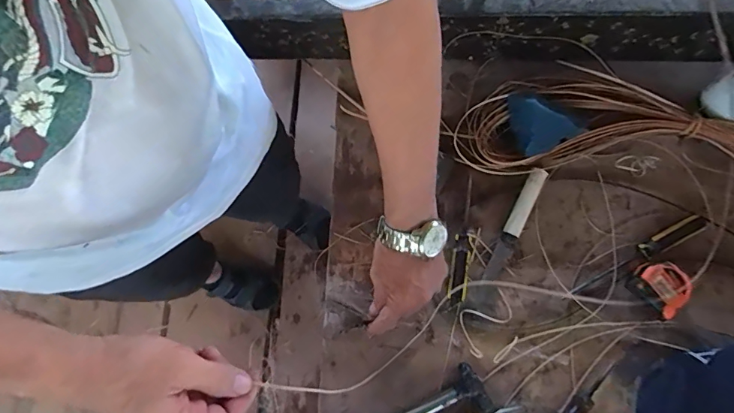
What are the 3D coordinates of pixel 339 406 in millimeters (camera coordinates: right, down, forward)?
(-35, 257, 549)

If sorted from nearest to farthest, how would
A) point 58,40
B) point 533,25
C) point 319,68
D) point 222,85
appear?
point 58,40 < point 222,85 < point 533,25 < point 319,68

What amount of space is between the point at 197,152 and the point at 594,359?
1.747 feet

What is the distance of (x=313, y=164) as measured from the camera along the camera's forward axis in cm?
133.1

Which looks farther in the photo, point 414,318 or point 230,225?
point 230,225

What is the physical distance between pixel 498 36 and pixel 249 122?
1.084ft

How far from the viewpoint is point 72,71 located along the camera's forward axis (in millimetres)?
238

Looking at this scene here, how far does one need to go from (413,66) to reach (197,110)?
0.20 m

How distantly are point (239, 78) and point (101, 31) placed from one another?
0.657ft

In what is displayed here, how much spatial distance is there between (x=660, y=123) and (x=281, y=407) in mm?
1093

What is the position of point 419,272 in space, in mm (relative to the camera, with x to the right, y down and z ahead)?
(57, 72, 464)

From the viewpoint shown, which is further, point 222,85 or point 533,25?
point 533,25

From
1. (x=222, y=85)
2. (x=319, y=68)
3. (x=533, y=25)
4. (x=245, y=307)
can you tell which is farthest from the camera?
(x=245, y=307)

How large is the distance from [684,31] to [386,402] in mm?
581

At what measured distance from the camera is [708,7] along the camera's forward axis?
481 mm

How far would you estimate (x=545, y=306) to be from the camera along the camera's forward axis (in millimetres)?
559

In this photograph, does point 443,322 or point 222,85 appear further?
point 443,322

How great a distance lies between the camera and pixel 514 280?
0.56m

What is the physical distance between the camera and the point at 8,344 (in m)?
0.29

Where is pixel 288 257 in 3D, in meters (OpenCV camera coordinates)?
(-0.233, 0.153, 1.271)

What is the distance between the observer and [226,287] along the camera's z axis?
3.850ft

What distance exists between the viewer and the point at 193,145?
0.39m

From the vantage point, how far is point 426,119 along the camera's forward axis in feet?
1.25
